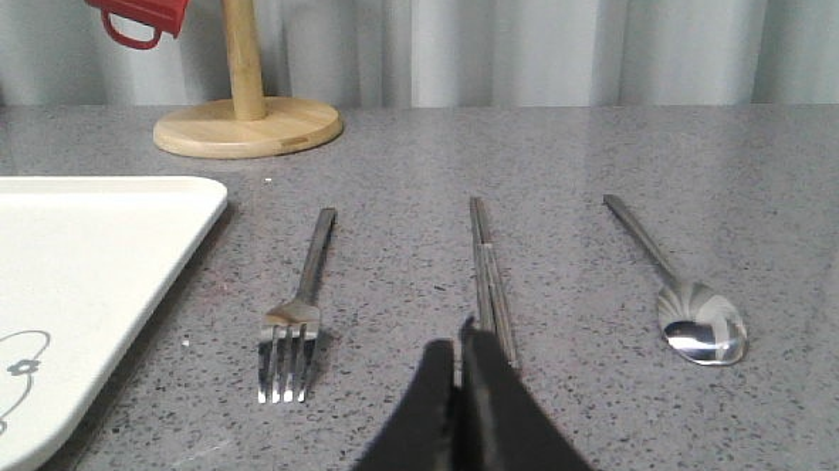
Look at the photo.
What's the approach distance from the fingertips to the tray at (73,284), in meters?
0.211
Does the end effector have to travel left to line up with the tray at (73,284)? True or false?
True
How far should the hand move laterally to line up with the chopsticks at (487,274), in meters? Positive means right.
0.015
In the direction the gripper is pointing, how far off is the chopsticks at (487,274), in meters?
0.226
